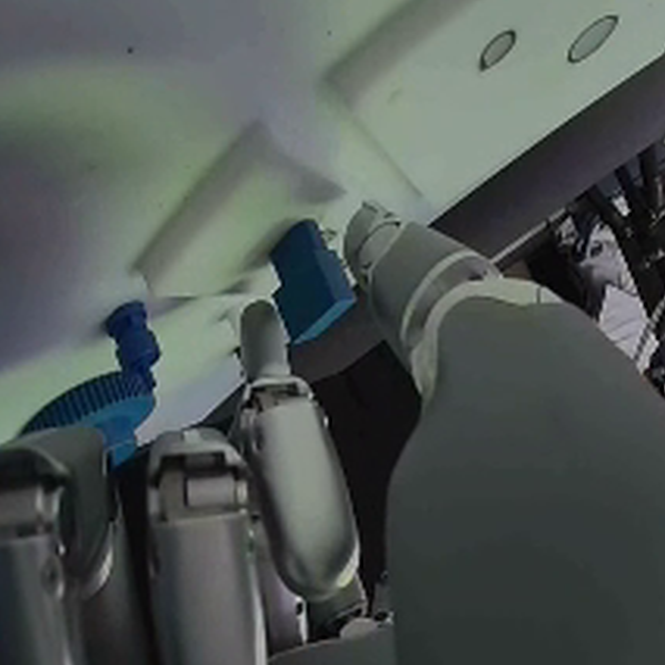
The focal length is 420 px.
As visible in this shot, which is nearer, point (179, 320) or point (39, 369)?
point (39, 369)

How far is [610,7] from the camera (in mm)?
106

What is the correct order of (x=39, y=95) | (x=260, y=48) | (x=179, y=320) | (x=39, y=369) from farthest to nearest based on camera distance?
(x=179, y=320) → (x=39, y=369) → (x=260, y=48) → (x=39, y=95)

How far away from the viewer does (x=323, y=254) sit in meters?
0.131

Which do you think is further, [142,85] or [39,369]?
[39,369]

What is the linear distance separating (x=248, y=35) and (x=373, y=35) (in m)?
0.032

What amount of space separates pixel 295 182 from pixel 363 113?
24mm

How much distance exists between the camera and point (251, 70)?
81 millimetres

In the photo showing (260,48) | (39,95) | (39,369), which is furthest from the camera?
(39,369)

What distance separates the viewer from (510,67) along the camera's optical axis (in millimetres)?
115

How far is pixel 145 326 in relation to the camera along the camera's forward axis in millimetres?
131

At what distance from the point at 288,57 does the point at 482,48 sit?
5.3 cm

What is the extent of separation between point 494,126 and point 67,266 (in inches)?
5.88

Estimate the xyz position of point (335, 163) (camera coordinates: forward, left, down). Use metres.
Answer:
(0.123, -0.001, -0.040)

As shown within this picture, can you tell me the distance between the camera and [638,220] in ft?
1.953

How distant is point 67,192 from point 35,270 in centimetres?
2.1

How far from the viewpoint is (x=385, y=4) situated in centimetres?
8.4

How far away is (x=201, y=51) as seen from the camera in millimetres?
70

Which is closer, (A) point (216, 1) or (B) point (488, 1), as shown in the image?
(A) point (216, 1)

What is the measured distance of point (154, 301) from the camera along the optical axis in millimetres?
138

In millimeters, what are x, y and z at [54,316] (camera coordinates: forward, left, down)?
(105, 78, -5)

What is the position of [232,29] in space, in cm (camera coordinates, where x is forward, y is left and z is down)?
(7.0, 1.9, -4.4)

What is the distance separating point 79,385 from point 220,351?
0.279 ft
